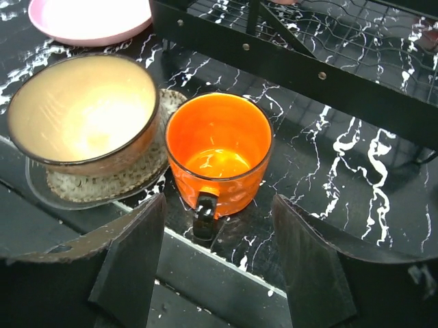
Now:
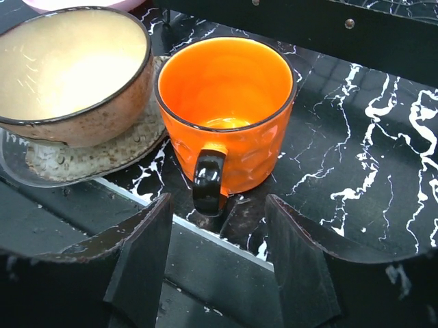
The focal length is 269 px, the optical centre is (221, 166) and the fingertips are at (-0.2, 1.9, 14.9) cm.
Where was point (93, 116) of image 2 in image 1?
[113, 158]
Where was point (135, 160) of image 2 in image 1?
[142, 187]
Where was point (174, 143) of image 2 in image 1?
[174, 173]
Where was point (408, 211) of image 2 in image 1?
[358, 233]
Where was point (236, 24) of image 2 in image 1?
[228, 61]
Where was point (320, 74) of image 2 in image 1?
[299, 105]
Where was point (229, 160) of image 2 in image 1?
[220, 197]
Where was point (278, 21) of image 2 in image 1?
[264, 65]
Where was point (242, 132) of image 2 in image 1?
[232, 181]
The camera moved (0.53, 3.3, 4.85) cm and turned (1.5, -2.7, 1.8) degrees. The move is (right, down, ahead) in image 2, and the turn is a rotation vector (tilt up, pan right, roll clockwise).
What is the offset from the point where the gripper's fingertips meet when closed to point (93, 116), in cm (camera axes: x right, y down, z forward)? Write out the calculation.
Same point in image 1: (113, 158)
Lens distortion: small
Corrected for the turn = (113, 158) rotated by (-1.5, 2.7, -1.8) degrees = (127, 168)
Disparity in y = 168 - 116 = 52 px
Pixels from centre = 168 - 166 = 2 px
Depth = (focal length * move down - pixels from centre * move ahead) / disparity = (269 * 3.3 - 2 * 4.85) / 52 = (887.7 - 9.7) / 52 = 878 / 52 = 16.9 cm
Right of the camera = (x - centre x) * depth / focal length = (93 - 221) * 16.9 / 269 = -8.0 cm
Down from the camera = (y - centre y) * depth / focal length = (116 - 166) * 16.9 / 269 = -3.1 cm
From the fingertips = (right, down, depth) - fingertips = (-8.0, -3.1, 16.9) - (-0.2, 1.9, 14.9) = (-7.8, -5.0, 2.0) cm
Between the fingers? no
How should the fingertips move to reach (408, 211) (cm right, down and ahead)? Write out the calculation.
Same point in image 1: (358, 233)
Lens distortion: small
Corrected for the turn = (358, 233) rotated by (-1.5, 2.7, -1.8) degrees = (378, 238)
Disparity in x = 378 - 408 = -30 px
Pixels from centre = 378 - 221 = 157 px
Depth = (focal length * move right - pixels from centre * move ahead) / disparity = (269 * 0.53 - 157 * 4.85) / (-30) = (142.57 - 761.45) / (-30) = -618.88 / (-30) = 20.6 cm
Right of the camera: about 14.5 cm
Down from the camera: about 3.5 cm
From the fingertips = (right, down, depth) - fingertips = (14.5, 3.5, 20.6) - (-0.2, 1.9, 14.9) = (14.7, 1.6, 5.7) cm
Between the fingers? no
